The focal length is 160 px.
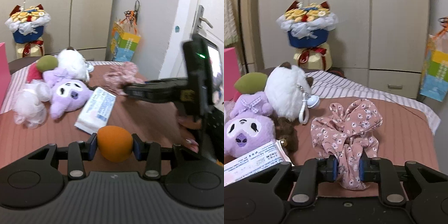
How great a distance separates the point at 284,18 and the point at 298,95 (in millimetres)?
600

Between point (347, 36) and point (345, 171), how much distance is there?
883 millimetres

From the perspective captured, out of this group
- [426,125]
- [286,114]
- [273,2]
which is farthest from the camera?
[273,2]

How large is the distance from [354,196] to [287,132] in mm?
115

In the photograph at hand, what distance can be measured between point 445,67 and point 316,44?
1.812 feet

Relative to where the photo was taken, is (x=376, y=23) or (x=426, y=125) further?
(x=376, y=23)

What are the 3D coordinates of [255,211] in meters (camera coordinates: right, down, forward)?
(-0.030, 0.035, 0.045)

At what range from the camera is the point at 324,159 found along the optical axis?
0.101 meters

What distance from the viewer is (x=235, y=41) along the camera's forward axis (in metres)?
0.918

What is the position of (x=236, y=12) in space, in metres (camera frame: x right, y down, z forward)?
(-0.778, -0.759, 0.878)

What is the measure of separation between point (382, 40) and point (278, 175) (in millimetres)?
931

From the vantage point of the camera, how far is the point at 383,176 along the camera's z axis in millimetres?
73

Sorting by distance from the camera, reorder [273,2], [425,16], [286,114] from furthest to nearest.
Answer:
[273,2]
[425,16]
[286,114]

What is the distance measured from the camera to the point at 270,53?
3.130 feet

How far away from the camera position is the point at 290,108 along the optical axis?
0.687 ft

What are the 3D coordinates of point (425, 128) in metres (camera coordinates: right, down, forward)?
(0.141, 0.025, 0.224)

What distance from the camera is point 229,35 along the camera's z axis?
86.3 cm

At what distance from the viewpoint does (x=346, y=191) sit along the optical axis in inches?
5.40

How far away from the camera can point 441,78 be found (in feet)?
1.586

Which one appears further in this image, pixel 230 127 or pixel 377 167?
pixel 230 127

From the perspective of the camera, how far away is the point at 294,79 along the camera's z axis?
8.39 inches

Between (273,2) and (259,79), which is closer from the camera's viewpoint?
(259,79)

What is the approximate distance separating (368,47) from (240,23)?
29.34 inches
